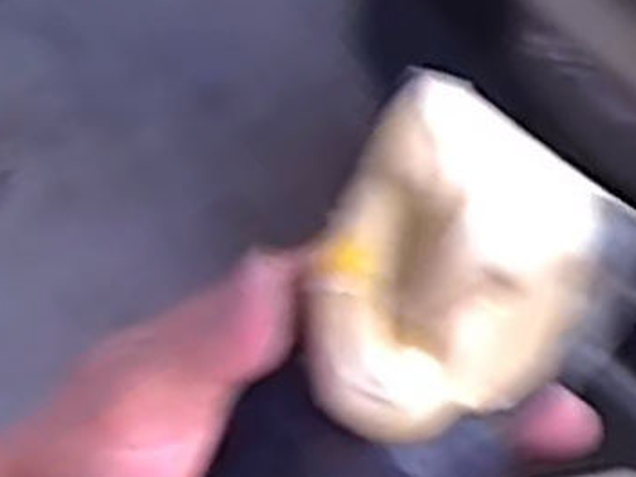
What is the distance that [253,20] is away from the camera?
5.424 ft

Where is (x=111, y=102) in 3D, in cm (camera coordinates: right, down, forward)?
(-28.2, -18.7, 167.7)

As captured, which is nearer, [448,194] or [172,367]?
[448,194]

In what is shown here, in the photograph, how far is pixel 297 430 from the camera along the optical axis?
1.098 ft

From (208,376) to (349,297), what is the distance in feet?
0.14

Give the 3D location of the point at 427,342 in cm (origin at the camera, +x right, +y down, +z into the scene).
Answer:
(2.7, 2.6, 31.3)

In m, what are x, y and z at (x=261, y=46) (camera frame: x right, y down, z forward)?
(-0.076, -0.257, 1.657)

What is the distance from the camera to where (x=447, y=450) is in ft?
1.11

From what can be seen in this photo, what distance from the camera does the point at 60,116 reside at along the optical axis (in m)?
1.68

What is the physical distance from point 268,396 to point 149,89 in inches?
54.37

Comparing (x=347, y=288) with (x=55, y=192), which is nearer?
(x=347, y=288)

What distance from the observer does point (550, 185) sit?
29.7 cm

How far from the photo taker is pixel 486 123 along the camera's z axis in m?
0.29

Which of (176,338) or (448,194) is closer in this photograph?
(448,194)

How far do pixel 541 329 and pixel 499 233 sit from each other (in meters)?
0.04

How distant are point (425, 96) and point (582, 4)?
54.6 centimetres

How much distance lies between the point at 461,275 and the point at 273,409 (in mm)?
72

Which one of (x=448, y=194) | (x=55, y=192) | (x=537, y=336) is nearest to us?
(x=448, y=194)

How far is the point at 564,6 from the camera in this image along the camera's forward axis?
31.80 inches

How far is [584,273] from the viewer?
31.3 centimetres

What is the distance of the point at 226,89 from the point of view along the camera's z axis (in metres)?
1.67

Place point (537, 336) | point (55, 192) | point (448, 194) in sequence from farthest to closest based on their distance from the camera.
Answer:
point (55, 192) → point (537, 336) → point (448, 194)

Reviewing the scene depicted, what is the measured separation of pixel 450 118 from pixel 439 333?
56mm
